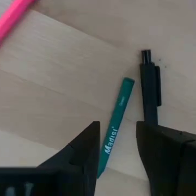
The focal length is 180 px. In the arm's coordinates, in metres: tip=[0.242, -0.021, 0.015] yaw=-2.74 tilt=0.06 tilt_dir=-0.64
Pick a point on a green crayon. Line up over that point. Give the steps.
Green crayon: at (113, 134)
Spot straight below the gripper: (119, 111)
Error right in the image ≈ -0.004 m
Error up in the image ≈ -0.019 m
Image right, in the arm's axes = (cos(yaw), sin(yaw)) = (cos(-2.74), sin(-2.74)) = (-0.920, -0.391)
Image up, in the arm's axes = (-sin(yaw), cos(yaw)) = (0.391, -0.920)
Move = error right × image right + error up × image up = -0.004 × (-0.920, -0.391) + (-0.019) × (0.391, -0.920) = (-0.004, 0.019) m
Goal = tip + move = (0.242, -0.021) + (-0.004, 0.019) = (0.238, -0.002) m
Distance to move = √((-0.004)² + 0.019²) = 0.019 m
Already lined up (within 0.02 m)? 0.019 < 0.02, so yes
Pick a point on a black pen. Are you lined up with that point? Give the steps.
Black pen: at (150, 87)
Spot straight below the gripper: (119, 111)
Error right in the image ≈ 0.023 m
Error up in the image ≈ 0.019 m
Image right, in the arm's axes = (cos(yaw), sin(yaw)) = (cos(-2.74), sin(-2.74)) = (-0.920, -0.391)
Image up, in the arm's axes = (-sin(yaw), cos(yaw)) = (0.391, -0.920)
Move = error right × image right + error up × image up = 0.023 × (-0.920, -0.391) + 0.019 × (0.391, -0.920) = (-0.014, -0.026) m
Goal = tip + move = (0.242, -0.021) + (-0.014, -0.026) = (0.228, -0.047) m
Distance to move = √((-0.014)² + (-0.026)²) = 0.030 m
Lined up (within 0.02 m)? 0.030 ≥ 0.02, so no
